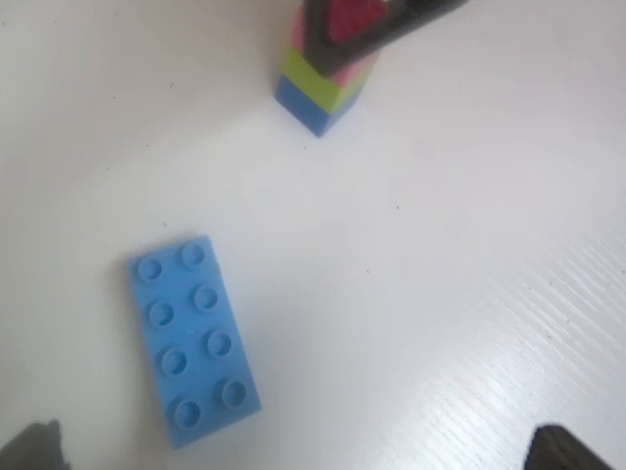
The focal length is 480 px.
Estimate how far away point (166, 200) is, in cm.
20.9
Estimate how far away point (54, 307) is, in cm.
18.2
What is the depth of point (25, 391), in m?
0.169
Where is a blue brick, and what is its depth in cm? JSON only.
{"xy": [201, 372], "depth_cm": 16.6}
